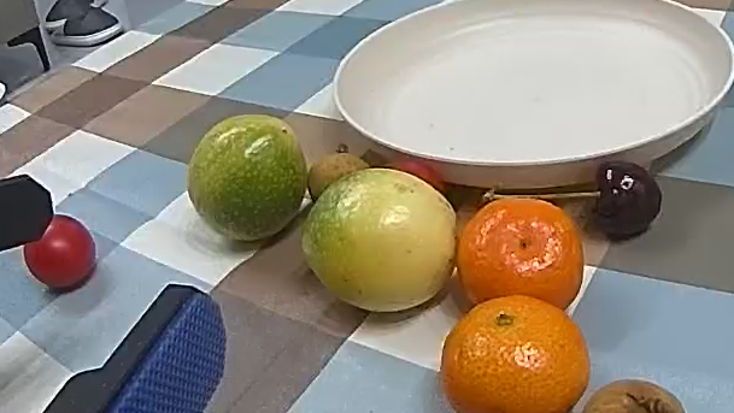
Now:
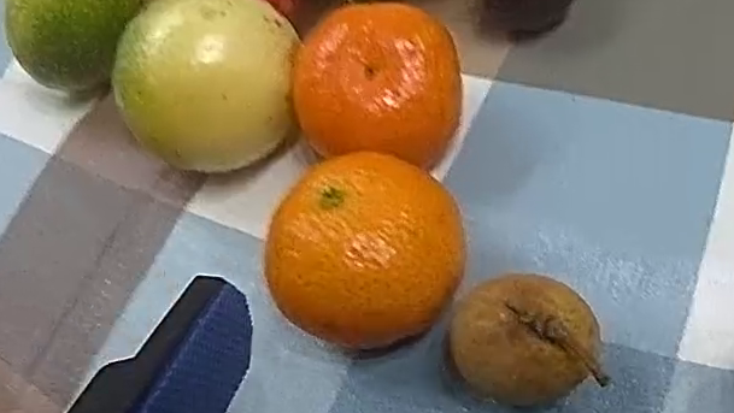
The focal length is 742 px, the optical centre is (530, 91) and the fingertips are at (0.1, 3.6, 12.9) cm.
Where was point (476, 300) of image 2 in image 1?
[603, 394]
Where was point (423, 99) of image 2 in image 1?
[561, 266]
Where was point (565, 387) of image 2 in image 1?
out of view
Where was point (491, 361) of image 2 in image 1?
out of view
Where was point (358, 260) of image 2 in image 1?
[523, 360]
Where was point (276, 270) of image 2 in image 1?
[456, 367]
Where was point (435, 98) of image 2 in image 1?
[568, 267]
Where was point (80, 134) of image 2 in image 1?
[241, 274]
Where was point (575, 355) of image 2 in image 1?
out of view
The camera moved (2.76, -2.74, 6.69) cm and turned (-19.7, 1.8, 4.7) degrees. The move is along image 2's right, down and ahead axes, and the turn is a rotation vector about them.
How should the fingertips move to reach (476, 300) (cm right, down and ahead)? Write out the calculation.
In image 1: (603, 394)
Lens distortion: too large to triangulate
Estimated depth ≈ 13.5 cm
Right of the camera = (x - centre x) × depth / focal length = (476 - 530) × 13.5 / 742 = -1.0 cm
Down from the camera = (y - centre y) × depth / focal length = (300 - 91) × 13.5 / 742 = 3.8 cm
Offset = (right, down, depth) - fingertips = (-1.0, 3.8, 13.5) - (0.1, 3.6, 12.9) = (-1.1, 0.2, 0.6) cm
If I closed now, would that point be between the fingertips? yes
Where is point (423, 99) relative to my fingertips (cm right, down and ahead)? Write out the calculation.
In image 1: (561, 266)
Lens distortion: small
Corrected for the turn = (561, 266) rotated by (19.7, -1.8, -4.7) degrees = (541, 6)
Disparity in x = 541 - 423 = 118 px
Pixels from centre = 541 - 530 = 11 px
Depth = (focal length × move right - pixels from centre × move ahead) / disparity = (742 × 2.76 - 11 × 6.69) / 118 = (2047.92 - 73.59) / 118 = 1974.33 / 118 = 16.7 cm
Right of the camera = (x - centre x) × depth / focal length = (423 - 530) × 16.7 / 742 = -2.4 cm
Down from the camera = (y - centre y) × depth / focal length = (99 - 91) × 16.7 / 742 = 0.2 cm
Offset = (right, down, depth) - fingertips = (-2.4, 0.2, 16.7) - (0.1, 3.6, 12.9) = (-2.5, -3.4, 3.8) cm
If I closed now, would that point be between the fingertips? no
